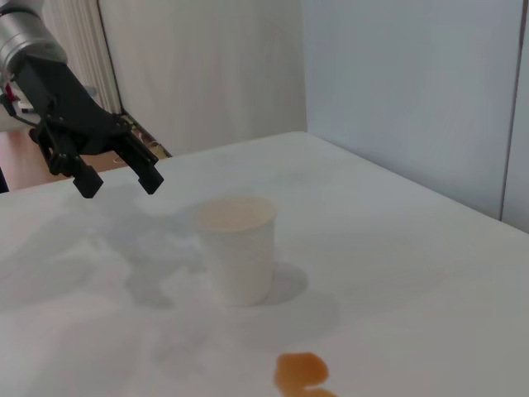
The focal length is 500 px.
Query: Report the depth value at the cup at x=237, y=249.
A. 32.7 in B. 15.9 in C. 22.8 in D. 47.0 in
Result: B
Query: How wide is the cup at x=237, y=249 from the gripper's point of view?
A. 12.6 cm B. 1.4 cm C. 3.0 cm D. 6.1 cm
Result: D
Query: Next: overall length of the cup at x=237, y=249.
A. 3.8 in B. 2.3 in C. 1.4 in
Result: A
